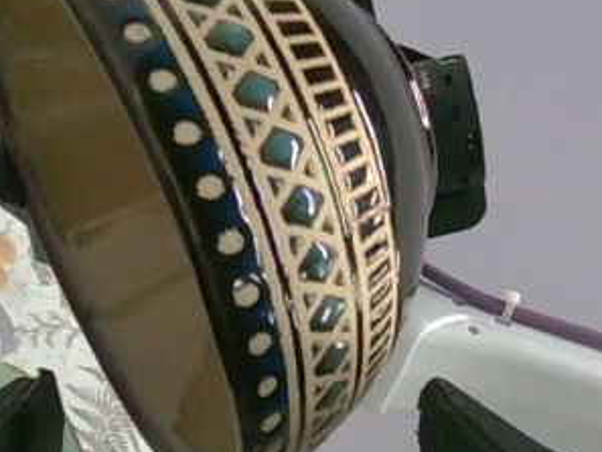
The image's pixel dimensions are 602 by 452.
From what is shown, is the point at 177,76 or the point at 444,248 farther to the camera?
the point at 444,248

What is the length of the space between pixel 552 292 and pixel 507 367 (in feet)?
1.412

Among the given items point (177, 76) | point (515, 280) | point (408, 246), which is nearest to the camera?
point (177, 76)

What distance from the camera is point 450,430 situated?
0.410 ft

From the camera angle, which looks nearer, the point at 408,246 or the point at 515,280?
the point at 408,246

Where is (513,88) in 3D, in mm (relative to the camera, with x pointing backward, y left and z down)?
(-769, -181, -117)

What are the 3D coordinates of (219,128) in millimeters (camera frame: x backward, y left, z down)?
(-109, 10, -12)

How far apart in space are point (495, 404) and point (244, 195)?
314 millimetres

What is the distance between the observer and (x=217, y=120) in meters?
0.109

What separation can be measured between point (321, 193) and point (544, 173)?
0.697m

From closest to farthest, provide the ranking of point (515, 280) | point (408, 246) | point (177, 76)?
1. point (177, 76)
2. point (408, 246)
3. point (515, 280)

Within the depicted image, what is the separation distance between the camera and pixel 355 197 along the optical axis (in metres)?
0.122

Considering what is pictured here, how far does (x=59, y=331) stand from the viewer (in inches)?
28.61

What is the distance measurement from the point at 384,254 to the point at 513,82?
0.673 metres

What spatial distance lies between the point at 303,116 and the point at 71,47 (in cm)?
3.4

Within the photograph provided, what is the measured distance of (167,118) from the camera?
0.108 meters

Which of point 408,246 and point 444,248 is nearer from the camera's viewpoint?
point 408,246

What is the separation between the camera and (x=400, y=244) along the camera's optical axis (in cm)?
13.3

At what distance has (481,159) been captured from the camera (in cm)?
35.7

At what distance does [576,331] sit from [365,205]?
32.2 centimetres

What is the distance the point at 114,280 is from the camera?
154 mm

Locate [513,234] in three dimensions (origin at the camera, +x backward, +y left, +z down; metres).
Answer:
(-0.793, -0.188, 0.008)

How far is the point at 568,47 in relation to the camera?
0.757 metres
